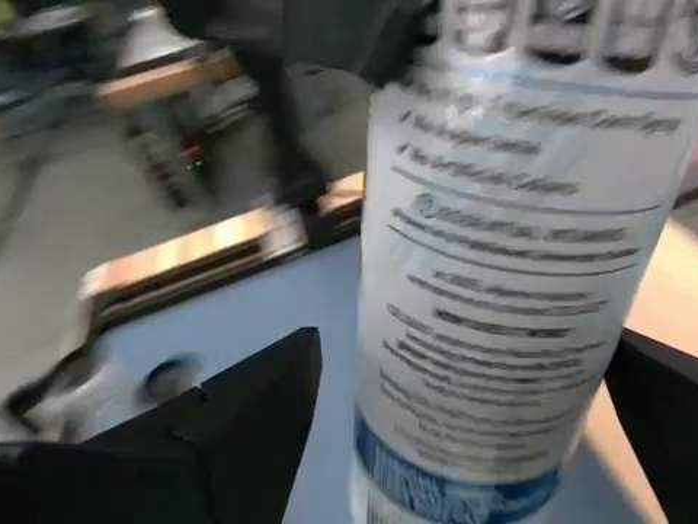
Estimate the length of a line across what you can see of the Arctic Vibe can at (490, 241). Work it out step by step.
True size ≈ 4.8 cm
Edges: (367, 198), (635, 291)
Size in the image = √((635 - 367)² + (291 - 198)²) = 284 px
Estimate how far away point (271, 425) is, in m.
0.079
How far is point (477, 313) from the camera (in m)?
0.075
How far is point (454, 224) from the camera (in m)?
0.071
